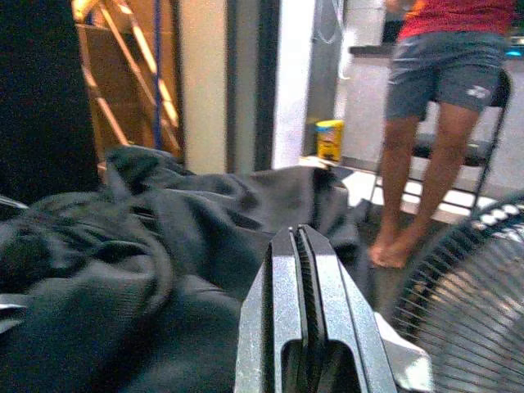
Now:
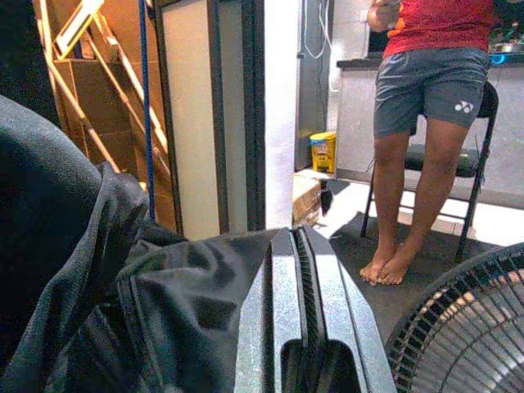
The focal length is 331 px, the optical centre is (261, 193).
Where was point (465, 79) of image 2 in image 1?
[480, 63]
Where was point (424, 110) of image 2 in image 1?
[436, 95]
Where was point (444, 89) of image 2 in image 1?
[459, 73]
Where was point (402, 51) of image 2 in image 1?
[418, 33]
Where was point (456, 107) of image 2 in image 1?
[469, 92]
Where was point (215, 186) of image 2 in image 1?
[224, 159]
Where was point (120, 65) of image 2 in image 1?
[133, 35]
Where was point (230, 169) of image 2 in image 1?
[239, 143]
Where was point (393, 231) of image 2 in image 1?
[397, 216]
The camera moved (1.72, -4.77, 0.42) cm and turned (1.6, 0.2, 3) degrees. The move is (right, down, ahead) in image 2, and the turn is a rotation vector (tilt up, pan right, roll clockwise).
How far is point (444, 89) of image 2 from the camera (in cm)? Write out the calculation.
In image 1: (459, 73)
Lens distortion: small
Corrected for the turn = (459, 73) rotated by (-1.6, -0.2, -3) degrees = (449, 74)
Parallax in y = 74 − 89 = -15 px
Pixels from centre = 74 − 193 = -119 px
Depth = (focal length × move down − pixels from centre × move ahead) ÷ parallax = (331 × (-4.77) − (-119) × 0.42) ÷ (-15) = (-1578.87 − (-49.98)) ÷ (-15) = -1528.89 ÷ (-15) = 101.9 cm
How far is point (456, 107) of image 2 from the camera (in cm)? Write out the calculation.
In image 1: (469, 92)
Lens distortion: small
Corrected for the turn = (469, 92) rotated by (-1.6, -0.2, -3) degrees = (460, 92)
Parallax in y = 92 − 107 = -15 px
Pixels from centre = 92 − 193 = -101 px
Depth = (focal length × move down − pixels from centre × move ahead) ÷ parallax = (331 × (-4.77) − (-101) × 0.42) ÷ (-15) = (-1578.87 − (-42.42)) ÷ (-15) = -1536.45 ÷ (-15) = 102.4 cm
